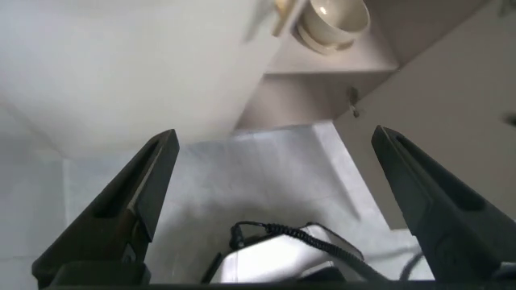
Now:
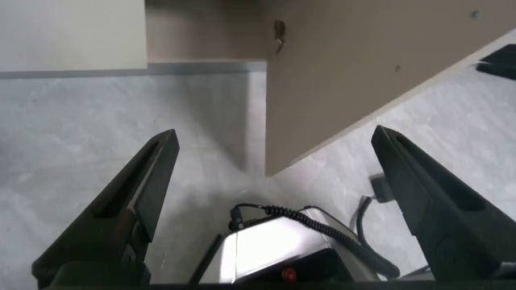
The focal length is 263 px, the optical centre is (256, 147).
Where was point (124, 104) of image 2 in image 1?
[206, 172]
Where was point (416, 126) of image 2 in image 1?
hidden
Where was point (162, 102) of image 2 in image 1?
[239, 167]
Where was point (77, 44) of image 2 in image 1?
[185, 135]
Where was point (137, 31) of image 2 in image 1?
[239, 120]
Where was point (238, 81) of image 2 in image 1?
[305, 139]
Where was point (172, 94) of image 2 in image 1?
[247, 158]
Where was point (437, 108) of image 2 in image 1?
hidden
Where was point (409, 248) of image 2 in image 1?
out of view
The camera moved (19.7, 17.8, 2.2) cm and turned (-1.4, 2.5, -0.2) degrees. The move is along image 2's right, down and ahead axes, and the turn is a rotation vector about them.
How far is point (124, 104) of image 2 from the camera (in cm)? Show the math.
In image 1: (206, 172)
Lens distortion: small
Without the rotation = (206, 172) rotated by (1.4, -2.5, 0.2) degrees = (194, 166)
Parallax in x = 194 − 124 = 70 px
Pixels from centre = 194 − 256 = -62 px
Depth = (focal length × move right − pixels from centre × move ahead) ÷ parallax = (263 × 19.7 − (-62) × 2.2) ÷ 70 = (5181.1 − (-136.4)) ÷ 70 = 5317.5 ÷ 70 = 76.0 cm
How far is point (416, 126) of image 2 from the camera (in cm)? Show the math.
In image 1: hidden, so can't triangulate
Depth by eye ≈ 118.3 cm
